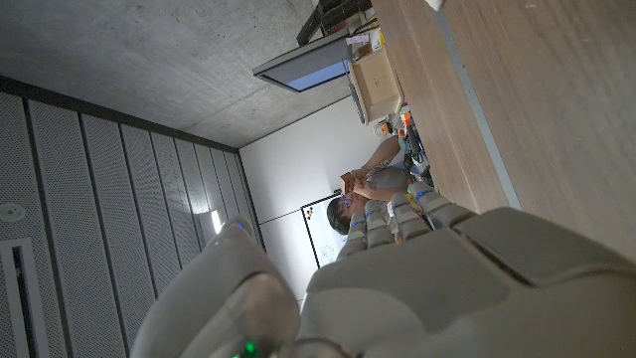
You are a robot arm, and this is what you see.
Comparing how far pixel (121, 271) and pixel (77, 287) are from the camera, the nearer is pixel (77, 287).
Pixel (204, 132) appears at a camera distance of seven feet.
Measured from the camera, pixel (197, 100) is five feet away.
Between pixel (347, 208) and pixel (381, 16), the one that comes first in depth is pixel (381, 16).
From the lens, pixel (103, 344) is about four feet away.
